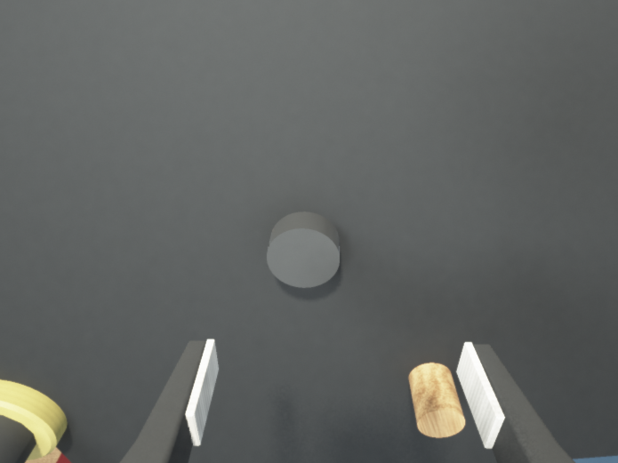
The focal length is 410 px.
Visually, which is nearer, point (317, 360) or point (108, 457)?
point (317, 360)

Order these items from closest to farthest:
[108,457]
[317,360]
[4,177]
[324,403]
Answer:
[4,177]
[317,360]
[324,403]
[108,457]

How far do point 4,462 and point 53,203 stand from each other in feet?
0.73

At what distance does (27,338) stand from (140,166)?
0.609 feet

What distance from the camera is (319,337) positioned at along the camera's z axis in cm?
30.1

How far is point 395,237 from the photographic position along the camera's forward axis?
0.25 metres

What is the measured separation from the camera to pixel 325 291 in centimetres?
27.7

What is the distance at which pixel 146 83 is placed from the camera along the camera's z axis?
20.9 cm

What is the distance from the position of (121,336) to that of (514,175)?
28.8 centimetres

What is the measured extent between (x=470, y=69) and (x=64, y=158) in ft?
0.73

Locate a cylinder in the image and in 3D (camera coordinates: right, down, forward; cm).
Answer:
(436,401), at (8.8, 11.7, 28.4)

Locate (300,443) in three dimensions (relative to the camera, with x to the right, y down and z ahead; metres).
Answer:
(-0.007, 0.193, 0.375)

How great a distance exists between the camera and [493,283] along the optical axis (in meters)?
0.27

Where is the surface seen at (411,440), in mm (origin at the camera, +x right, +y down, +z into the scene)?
(91, 186, 365)

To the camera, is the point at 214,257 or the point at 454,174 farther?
the point at 214,257

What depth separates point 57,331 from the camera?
1.017 feet

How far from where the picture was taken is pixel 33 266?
0.909 feet

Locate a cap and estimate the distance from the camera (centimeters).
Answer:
(303, 250), 23.7 centimeters

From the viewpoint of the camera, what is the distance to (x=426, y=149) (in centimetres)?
22.1
